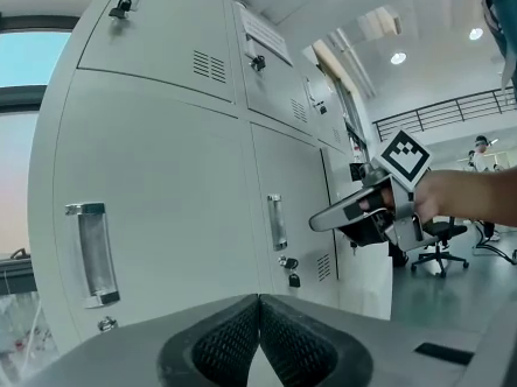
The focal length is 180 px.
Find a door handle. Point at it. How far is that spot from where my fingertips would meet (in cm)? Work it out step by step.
Where the fingertips would meet: pixel (269, 290), depth ~ 11.0 cm
Door handle: pixel (273, 201), depth ~ 34.9 cm
Ahead = object depth - fingertip depth = 34.9 - 11.0 = 23.9 cm
Right of the fingertips ~ 2.5 cm
Down from the fingertips ~ -7.1 cm
Straight-line distance = sqrt(ahead**2 + right**2 + down**2) = sqrt(23.9**2 + 2.5**2 + (-7.1)**2) = 25.1 cm
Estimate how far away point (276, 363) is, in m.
0.08
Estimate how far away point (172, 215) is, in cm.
21.2
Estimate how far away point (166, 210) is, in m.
0.21
